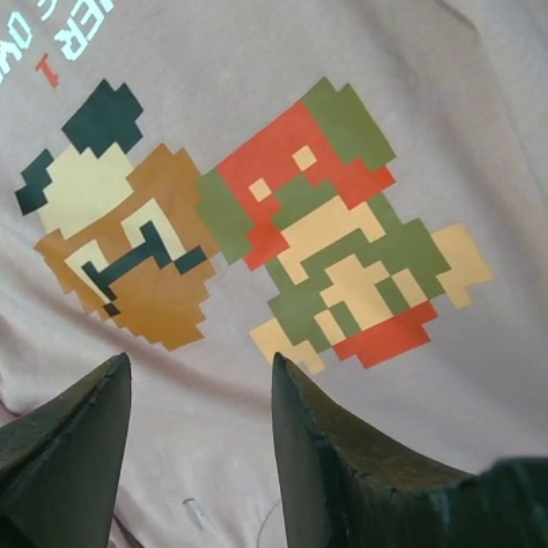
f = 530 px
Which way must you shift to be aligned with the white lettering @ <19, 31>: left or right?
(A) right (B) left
(B) left
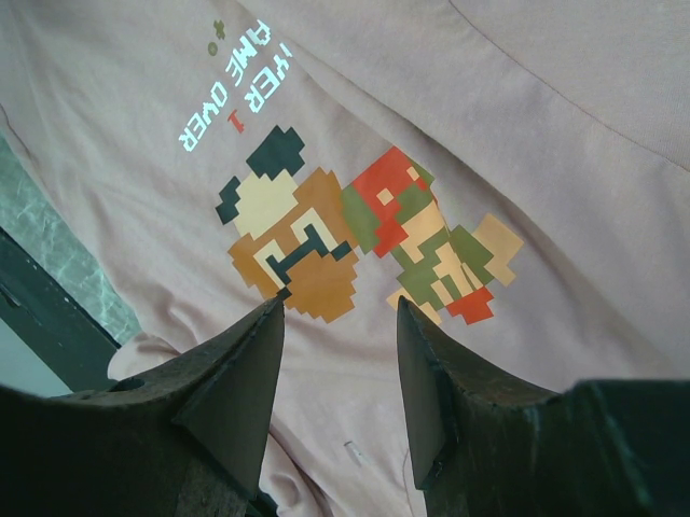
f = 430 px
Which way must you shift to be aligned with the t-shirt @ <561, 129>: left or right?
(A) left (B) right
(B) right
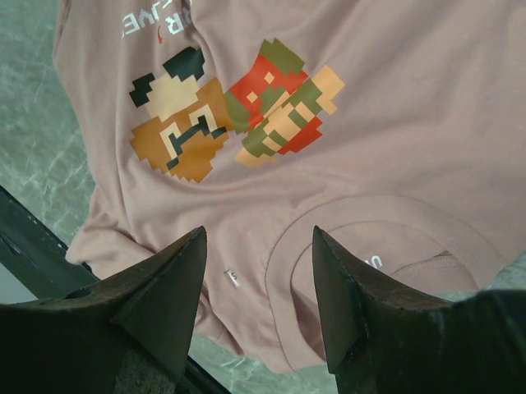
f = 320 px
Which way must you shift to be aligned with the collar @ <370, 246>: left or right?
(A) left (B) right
(B) right
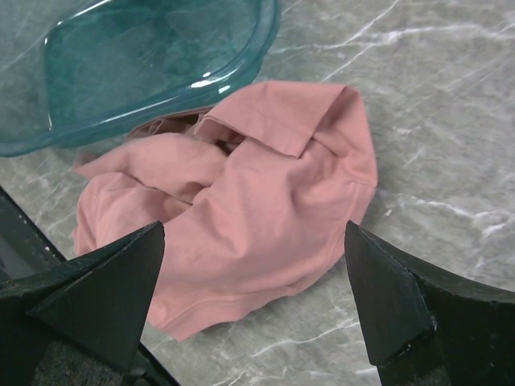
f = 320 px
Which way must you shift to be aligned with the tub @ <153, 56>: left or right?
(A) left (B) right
(A) left
